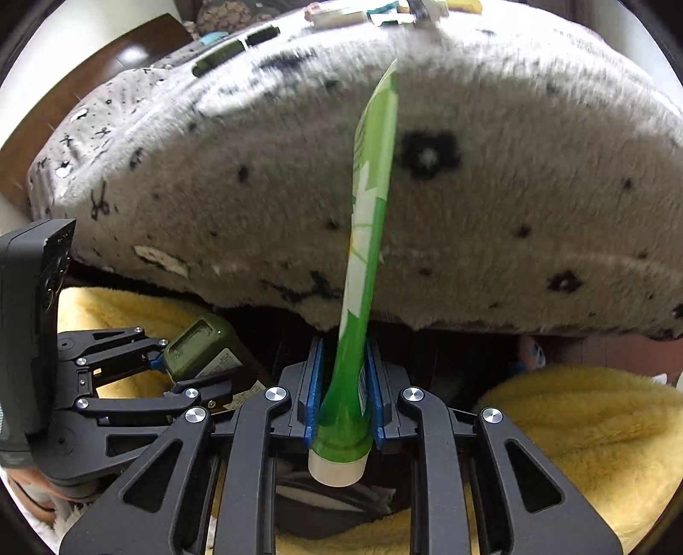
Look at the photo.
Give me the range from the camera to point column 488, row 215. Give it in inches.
It's roughly 4.4 in from the lens.
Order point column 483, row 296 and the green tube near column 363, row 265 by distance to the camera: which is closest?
That would be the green tube near column 363, row 265.
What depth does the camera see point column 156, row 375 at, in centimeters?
Roughly 25.8 cm.
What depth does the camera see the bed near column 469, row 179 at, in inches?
The bed near column 469, row 179 sits about 4.0 in away.
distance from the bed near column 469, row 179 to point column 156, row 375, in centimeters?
Approximately 36.9 cm.
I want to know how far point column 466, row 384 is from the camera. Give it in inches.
14.4 in from the camera.
